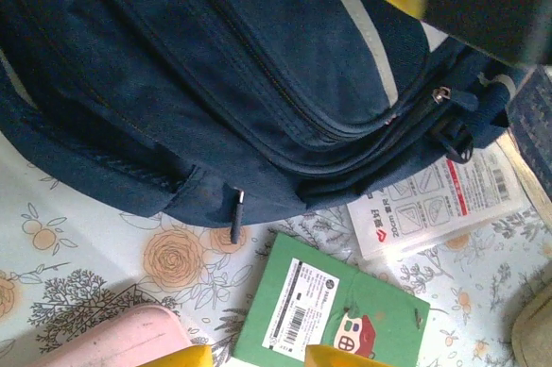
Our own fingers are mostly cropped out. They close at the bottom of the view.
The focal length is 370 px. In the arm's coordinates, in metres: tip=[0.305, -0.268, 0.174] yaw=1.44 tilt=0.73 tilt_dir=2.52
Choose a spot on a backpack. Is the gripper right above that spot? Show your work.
Backpack: pixel (206, 112)
Going straight down, the gripper lands at: (171, 324)
Gap right in the image ~ 0.006 m
Gap up in the image ~ 0.106 m
Image right, in the arm's axes = (cos(yaw), sin(yaw)) = (cos(1.44), sin(1.44)) = (0.130, 0.991)
Image up, in the arm's axes = (-sin(yaw), cos(yaw)) = (-0.991, 0.130)
Move = gap right * image right + gap up * image up = 0.006 * (0.130, 0.991) + 0.106 * (-0.991, 0.130) = (-0.104, 0.020) m
New position = tip + move = (0.305, -0.268) + (-0.104, 0.020) = (0.201, -0.248) m
Length of the move = sqrt((-0.104)**2 + 0.020**2) = 0.106 m
Lined up (within 0.02 m)? 0.106 >= 0.02, so no
